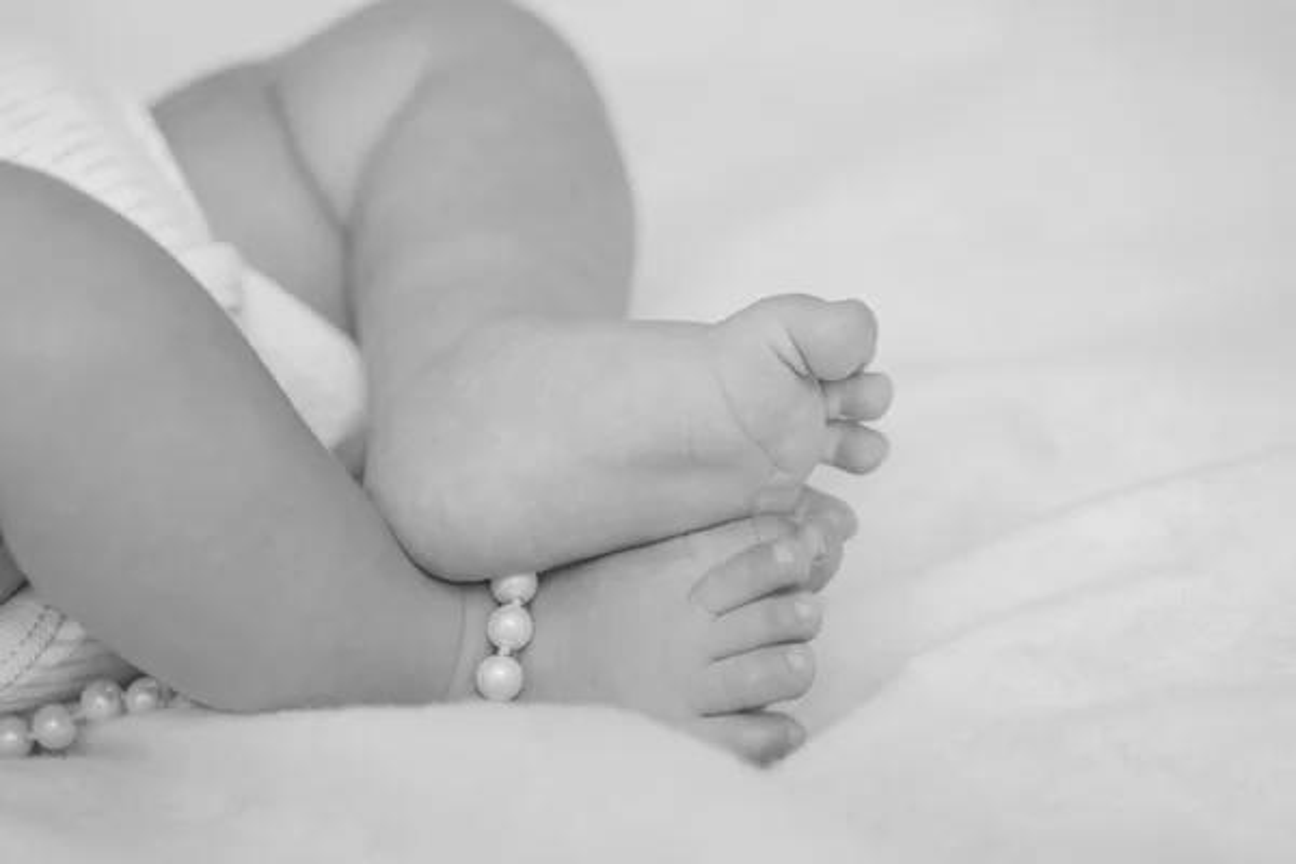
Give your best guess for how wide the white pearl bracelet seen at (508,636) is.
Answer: 0.8 centimeters
